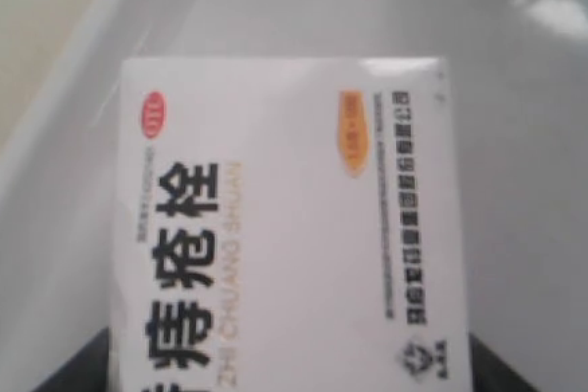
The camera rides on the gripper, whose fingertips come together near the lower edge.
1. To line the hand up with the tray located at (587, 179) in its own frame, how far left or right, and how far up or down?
6.2 cm to the right, 2.7 cm up.
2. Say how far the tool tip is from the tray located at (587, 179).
7.6 cm.
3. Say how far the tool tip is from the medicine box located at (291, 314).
2.7 cm.
